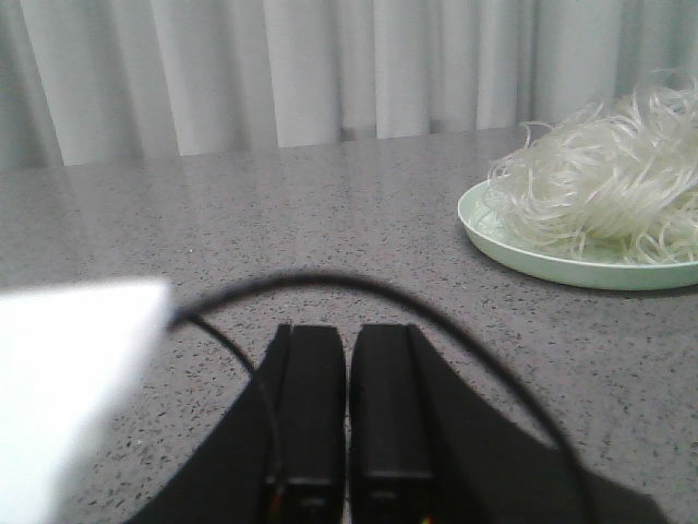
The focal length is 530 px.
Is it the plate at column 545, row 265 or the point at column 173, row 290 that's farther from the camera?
point at column 173, row 290
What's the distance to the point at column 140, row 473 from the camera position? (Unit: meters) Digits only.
0.210
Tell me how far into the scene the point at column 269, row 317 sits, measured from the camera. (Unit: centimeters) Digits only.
30.8
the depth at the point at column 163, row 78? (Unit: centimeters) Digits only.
68.4
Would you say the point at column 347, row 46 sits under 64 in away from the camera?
Yes
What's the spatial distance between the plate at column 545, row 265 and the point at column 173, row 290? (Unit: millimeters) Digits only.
233
